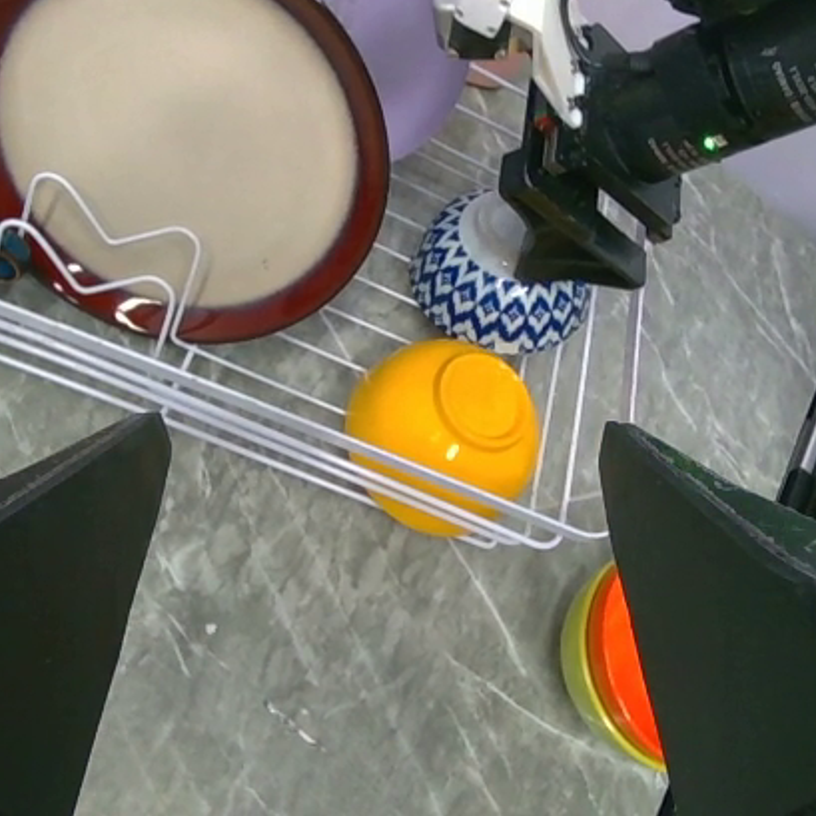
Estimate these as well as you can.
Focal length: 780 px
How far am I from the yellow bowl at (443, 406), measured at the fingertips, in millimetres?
243

